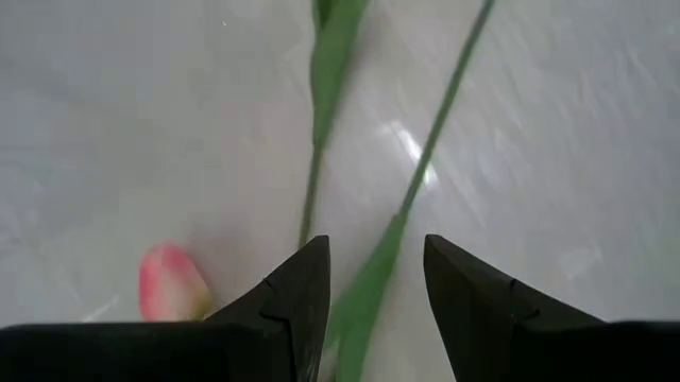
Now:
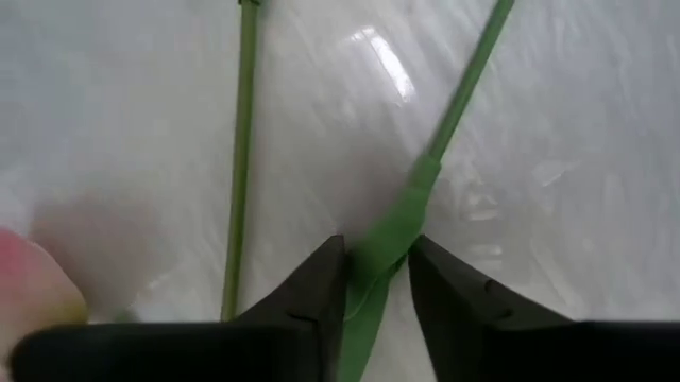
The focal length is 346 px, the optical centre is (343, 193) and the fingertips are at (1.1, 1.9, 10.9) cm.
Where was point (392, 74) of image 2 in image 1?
[412, 158]
